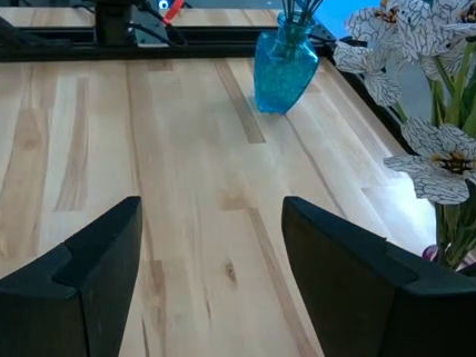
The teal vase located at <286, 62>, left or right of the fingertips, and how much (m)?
0.111 metres right
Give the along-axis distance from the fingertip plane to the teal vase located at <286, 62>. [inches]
Around 14.2 inches
